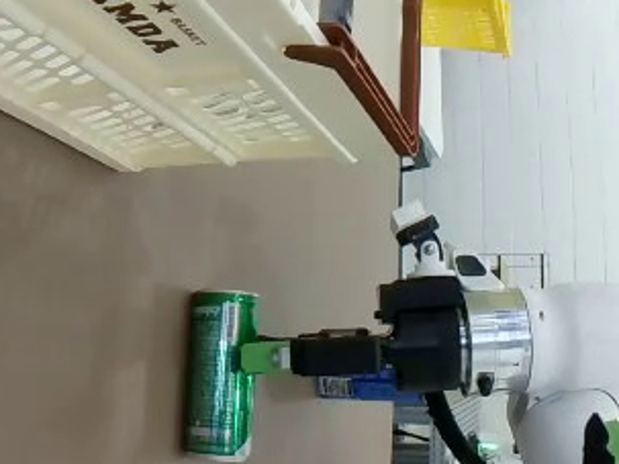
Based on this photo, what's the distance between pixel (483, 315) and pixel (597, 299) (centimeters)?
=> About 9.8 cm
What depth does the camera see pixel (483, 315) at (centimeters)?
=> About 55.6 cm
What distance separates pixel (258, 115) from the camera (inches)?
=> About 14.9 in
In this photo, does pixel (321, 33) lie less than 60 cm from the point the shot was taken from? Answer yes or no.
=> Yes
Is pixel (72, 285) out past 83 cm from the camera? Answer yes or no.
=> No
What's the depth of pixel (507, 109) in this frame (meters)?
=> About 4.509 m
